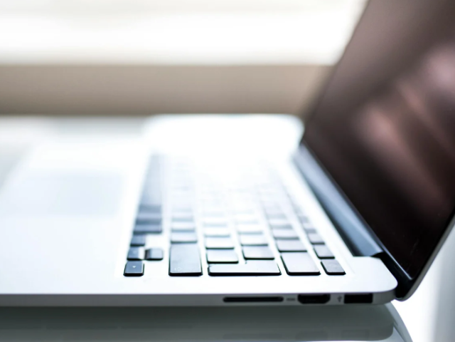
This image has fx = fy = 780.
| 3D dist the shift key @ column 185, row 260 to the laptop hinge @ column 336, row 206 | 4.7 inches |
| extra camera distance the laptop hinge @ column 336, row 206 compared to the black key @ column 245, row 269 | 3.3 inches |
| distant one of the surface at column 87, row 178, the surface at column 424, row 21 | The surface at column 87, row 178 |
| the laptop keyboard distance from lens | 17.7 inches |
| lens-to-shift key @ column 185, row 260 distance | 15.8 inches |
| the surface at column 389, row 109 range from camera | 18.0 inches |
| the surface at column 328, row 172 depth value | 20.3 inches |
